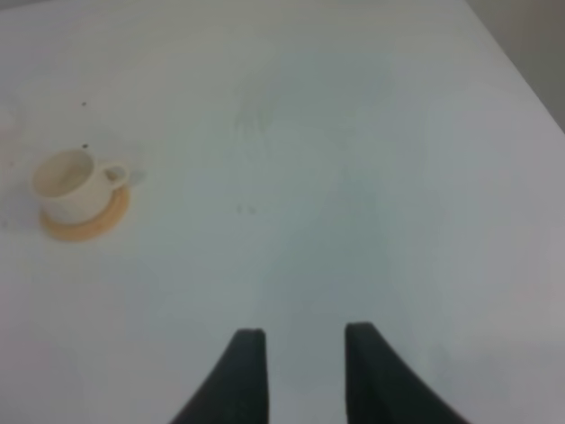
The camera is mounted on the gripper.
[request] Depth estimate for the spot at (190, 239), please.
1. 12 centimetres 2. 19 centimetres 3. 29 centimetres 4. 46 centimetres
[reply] 4
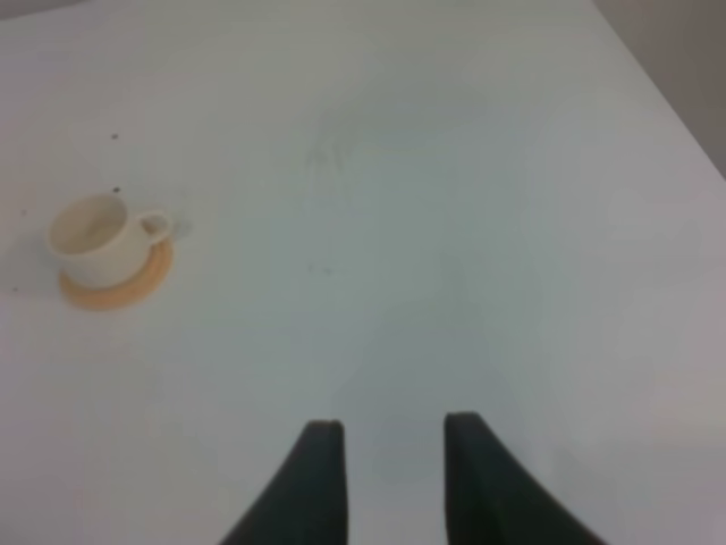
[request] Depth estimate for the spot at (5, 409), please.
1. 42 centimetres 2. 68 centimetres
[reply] 1
